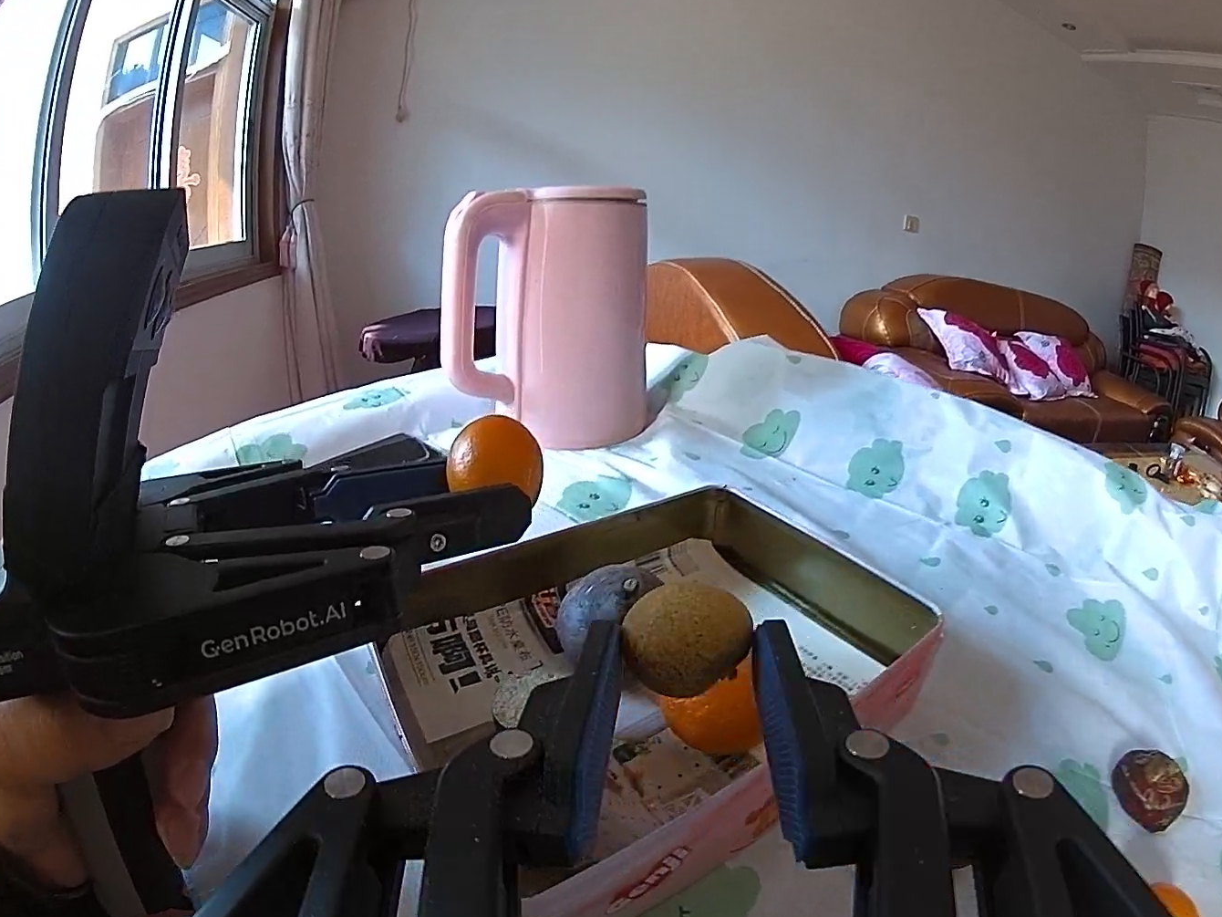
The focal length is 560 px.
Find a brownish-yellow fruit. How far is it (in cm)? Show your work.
Position in the image: (688, 631)
Opposite edges: (635, 672), (736, 597)
Size in the image = √((736 − 635)² + (672 − 597)²) = 126 px
Actual size ≈ 2.7 cm
Depth = focal length × actual size ÷ size in the image = 560 × 2.7 ÷ 126 = 12.0 cm
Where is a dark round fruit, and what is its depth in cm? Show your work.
Position in the image: (602, 595)
Opposite edges: (558, 636), (640, 568)
Size in the image = √((640 − 558)² + (636 − 568)²) = 107 px
Actual size ≈ 4.4 cm
Depth = focal length × actual size ÷ size in the image = 560 × 4.4 ÷ 107 = 23.0 cm
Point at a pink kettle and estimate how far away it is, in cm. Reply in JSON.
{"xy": [572, 244], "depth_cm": 39.0}
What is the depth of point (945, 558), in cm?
33.1
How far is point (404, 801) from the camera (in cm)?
6.6
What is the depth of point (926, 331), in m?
2.349
